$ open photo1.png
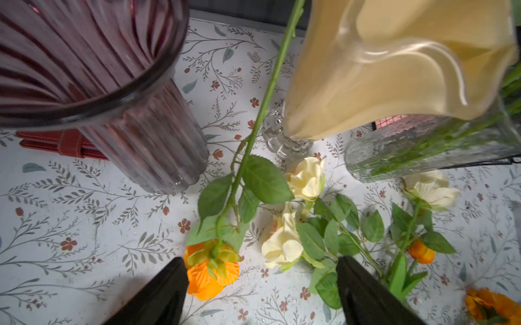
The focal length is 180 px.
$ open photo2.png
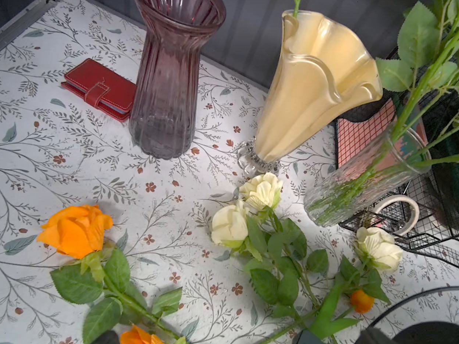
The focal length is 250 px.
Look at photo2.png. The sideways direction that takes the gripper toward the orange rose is left.
